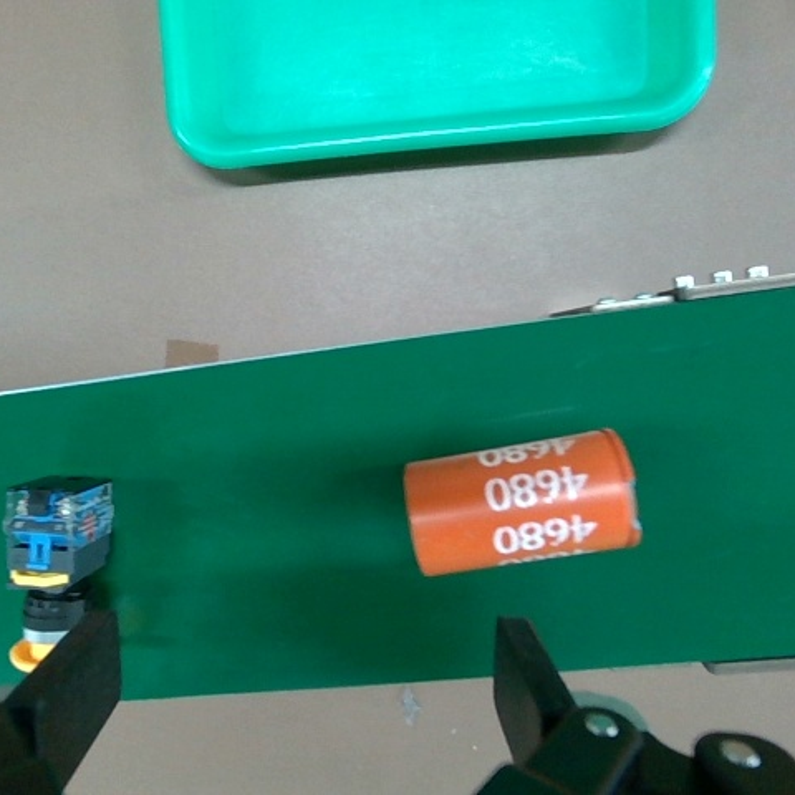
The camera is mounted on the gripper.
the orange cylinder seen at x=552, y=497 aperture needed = 1.6 inches
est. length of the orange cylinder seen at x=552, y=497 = 3.1 inches
